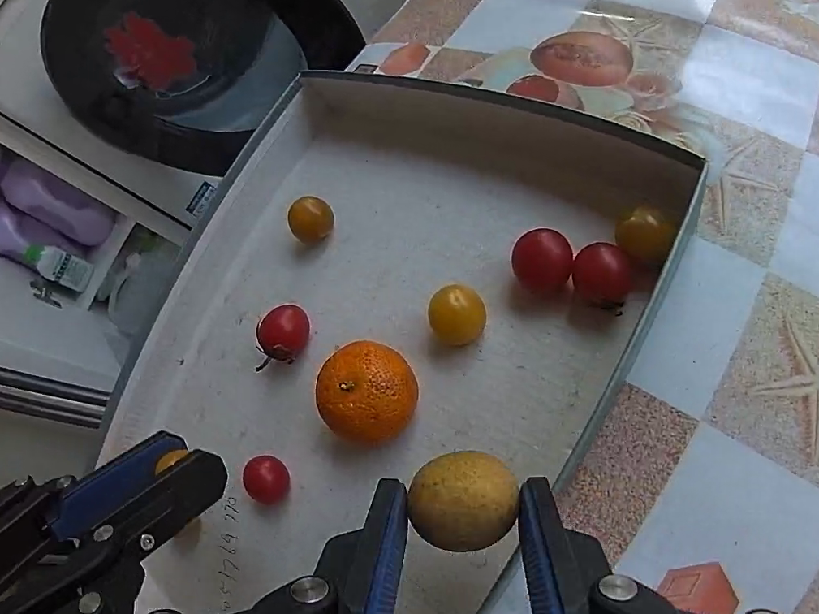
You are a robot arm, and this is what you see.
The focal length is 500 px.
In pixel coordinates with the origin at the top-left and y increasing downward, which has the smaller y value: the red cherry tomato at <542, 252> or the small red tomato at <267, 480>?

The red cherry tomato.

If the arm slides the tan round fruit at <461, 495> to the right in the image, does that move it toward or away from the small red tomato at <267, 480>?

Away from.

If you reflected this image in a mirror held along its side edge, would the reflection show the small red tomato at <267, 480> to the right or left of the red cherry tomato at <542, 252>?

Right.

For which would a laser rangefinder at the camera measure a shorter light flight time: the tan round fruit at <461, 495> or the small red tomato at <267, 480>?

The tan round fruit.

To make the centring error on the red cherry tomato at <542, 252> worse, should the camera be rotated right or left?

Left.

